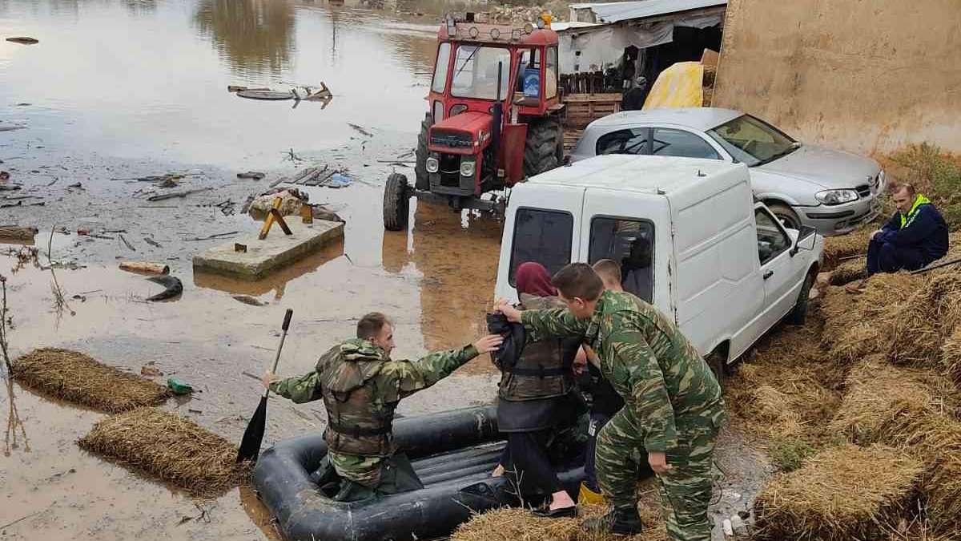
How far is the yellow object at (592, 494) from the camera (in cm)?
573.8
